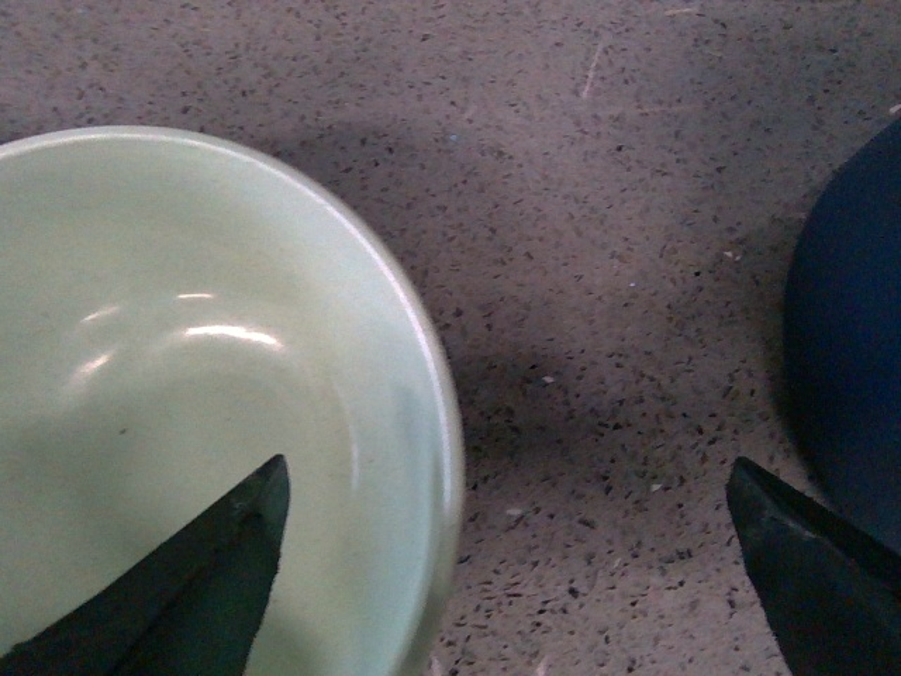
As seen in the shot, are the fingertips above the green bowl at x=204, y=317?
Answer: No.
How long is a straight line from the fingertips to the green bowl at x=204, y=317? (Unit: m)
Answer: About 0.088 meters.
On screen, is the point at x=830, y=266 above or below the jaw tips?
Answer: Above.
